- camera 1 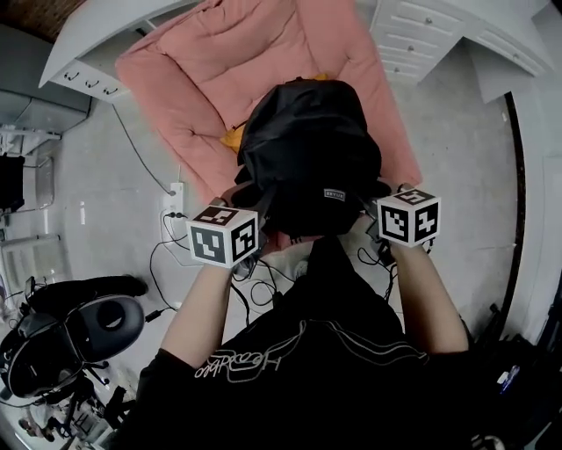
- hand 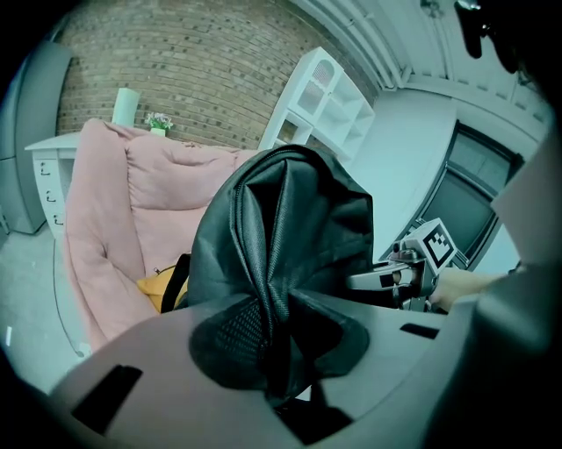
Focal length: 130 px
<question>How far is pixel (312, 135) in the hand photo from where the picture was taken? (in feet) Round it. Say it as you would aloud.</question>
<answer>Four feet</answer>
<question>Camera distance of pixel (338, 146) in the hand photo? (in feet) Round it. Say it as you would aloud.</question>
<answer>Four feet</answer>
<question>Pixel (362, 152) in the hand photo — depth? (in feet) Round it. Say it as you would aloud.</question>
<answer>Five feet</answer>
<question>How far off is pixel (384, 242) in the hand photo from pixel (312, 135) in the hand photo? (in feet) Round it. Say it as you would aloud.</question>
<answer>Five feet</answer>
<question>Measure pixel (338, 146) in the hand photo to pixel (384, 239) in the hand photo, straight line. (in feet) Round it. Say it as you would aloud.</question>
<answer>Four feet</answer>
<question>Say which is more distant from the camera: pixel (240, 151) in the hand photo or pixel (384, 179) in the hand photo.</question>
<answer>Pixel (384, 179) in the hand photo</answer>
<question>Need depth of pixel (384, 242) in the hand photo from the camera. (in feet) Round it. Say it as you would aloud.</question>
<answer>Four feet</answer>
